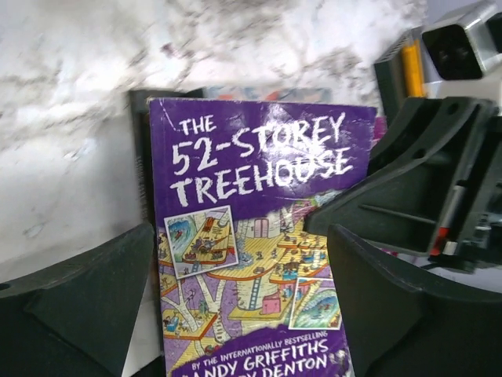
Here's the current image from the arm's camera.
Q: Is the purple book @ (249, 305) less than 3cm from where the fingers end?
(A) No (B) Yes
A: (A) No
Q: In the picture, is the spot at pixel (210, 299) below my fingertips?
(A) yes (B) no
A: (A) yes
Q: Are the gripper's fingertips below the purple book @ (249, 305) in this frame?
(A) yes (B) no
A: (B) no
